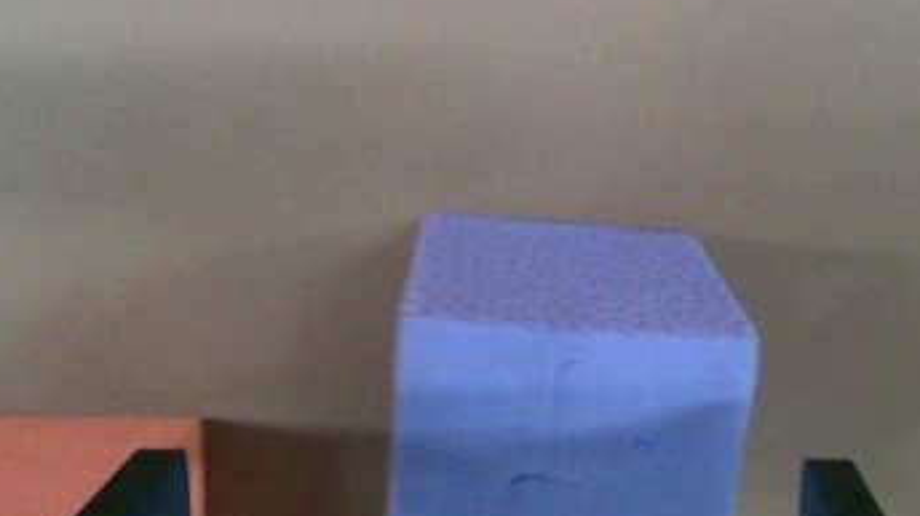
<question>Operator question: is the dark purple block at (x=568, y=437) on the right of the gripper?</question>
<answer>Yep</answer>
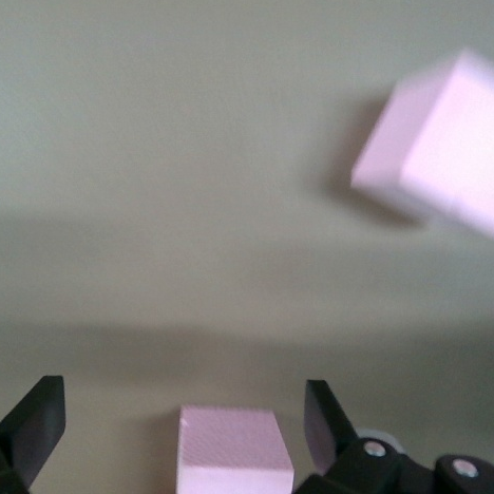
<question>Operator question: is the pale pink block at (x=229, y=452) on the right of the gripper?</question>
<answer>Yep</answer>
